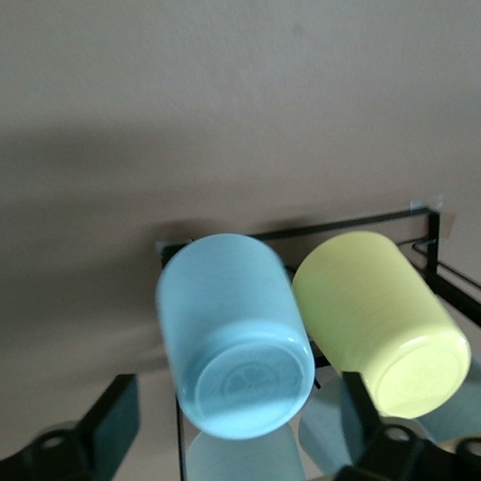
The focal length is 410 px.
Report fingertip-to-light blue cup @ column 236, row 344 range.
A. 0.04 meters
B. 0.02 meters
C. 0.08 meters
D. 0.16 meters

B.

